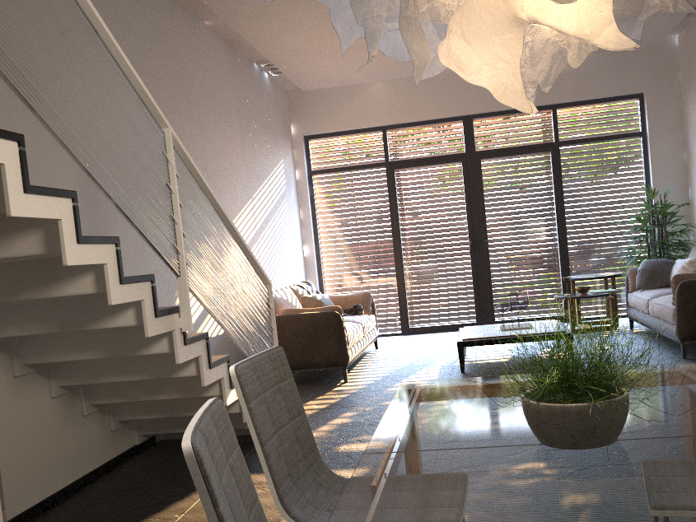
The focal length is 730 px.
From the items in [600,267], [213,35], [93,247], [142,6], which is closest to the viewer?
[93,247]

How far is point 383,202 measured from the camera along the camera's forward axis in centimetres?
1022

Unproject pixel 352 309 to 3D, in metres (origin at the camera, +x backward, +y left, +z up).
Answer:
(-8.45, -0.06, -0.56)

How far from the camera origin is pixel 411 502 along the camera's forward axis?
135 cm

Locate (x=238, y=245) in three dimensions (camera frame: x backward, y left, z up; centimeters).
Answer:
(-447, 67, 9)

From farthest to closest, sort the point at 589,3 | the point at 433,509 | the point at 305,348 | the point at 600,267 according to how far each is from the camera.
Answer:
the point at 600,267 > the point at 305,348 > the point at 589,3 > the point at 433,509

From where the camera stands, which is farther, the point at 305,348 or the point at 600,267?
the point at 600,267

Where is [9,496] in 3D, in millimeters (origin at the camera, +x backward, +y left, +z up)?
(-3575, 1668, -1163)

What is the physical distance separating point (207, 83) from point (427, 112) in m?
3.75

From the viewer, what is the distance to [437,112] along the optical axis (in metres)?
9.89

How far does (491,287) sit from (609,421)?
849cm

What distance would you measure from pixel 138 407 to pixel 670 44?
8.13 meters

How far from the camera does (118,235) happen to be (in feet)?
16.3

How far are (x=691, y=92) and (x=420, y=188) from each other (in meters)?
3.57

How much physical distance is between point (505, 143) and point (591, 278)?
7.41 ft

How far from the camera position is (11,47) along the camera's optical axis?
2410 millimetres

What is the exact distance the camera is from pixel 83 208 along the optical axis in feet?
15.0

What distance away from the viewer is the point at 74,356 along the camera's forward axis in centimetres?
371

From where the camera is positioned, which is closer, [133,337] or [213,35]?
[133,337]

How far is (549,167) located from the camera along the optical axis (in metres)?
9.83

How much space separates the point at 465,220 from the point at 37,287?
7.57 m

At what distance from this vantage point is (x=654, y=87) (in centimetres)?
941

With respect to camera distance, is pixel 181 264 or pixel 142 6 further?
pixel 142 6
